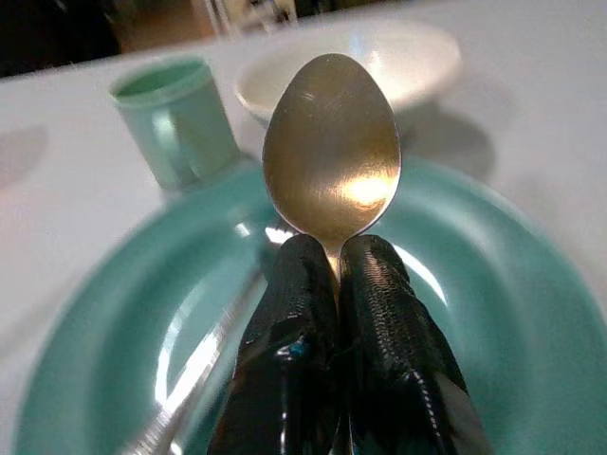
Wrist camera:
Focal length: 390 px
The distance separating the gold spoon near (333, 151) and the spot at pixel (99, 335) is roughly 14.3 cm.
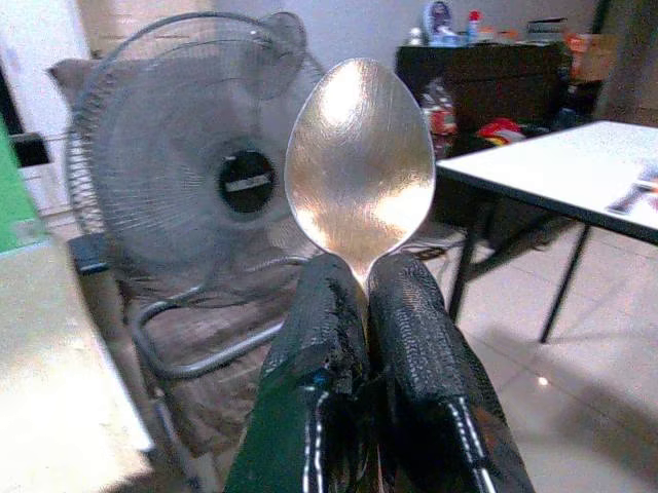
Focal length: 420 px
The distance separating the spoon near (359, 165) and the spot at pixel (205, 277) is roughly 58.4 cm.
